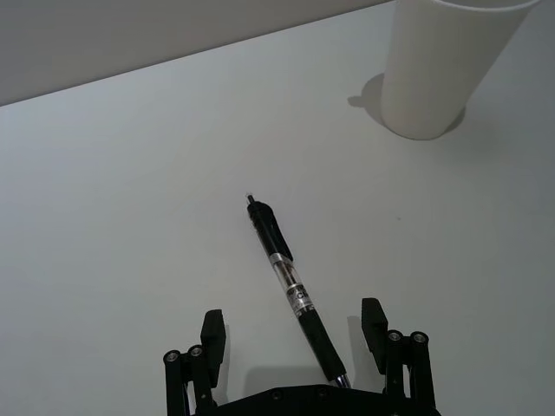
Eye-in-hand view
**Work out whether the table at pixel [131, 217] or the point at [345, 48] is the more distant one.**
The point at [345, 48].

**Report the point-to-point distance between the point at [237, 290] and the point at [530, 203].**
236 millimetres.

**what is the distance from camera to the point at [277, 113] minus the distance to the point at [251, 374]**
100 millimetres.

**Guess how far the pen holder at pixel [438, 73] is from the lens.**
238 millimetres.

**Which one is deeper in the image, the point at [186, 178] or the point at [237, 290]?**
The point at [186, 178].

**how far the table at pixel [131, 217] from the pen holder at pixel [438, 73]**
236 millimetres.

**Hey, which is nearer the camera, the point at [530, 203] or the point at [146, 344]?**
The point at [146, 344].

